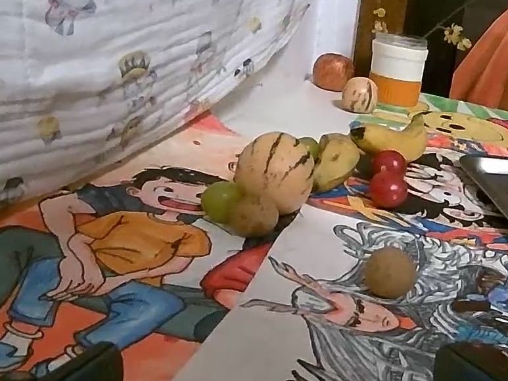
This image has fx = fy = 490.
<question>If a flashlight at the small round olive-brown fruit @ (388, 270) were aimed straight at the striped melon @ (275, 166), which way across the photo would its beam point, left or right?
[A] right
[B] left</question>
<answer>[B] left</answer>
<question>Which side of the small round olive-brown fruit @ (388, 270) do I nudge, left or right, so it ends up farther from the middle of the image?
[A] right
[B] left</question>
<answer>[B] left</answer>
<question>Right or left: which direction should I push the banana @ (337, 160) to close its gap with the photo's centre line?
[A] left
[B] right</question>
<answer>[A] left</answer>
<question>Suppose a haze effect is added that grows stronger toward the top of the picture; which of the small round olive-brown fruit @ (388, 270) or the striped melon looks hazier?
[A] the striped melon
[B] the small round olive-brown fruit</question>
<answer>[A] the striped melon</answer>
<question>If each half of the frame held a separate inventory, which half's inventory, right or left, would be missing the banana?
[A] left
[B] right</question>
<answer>[A] left</answer>
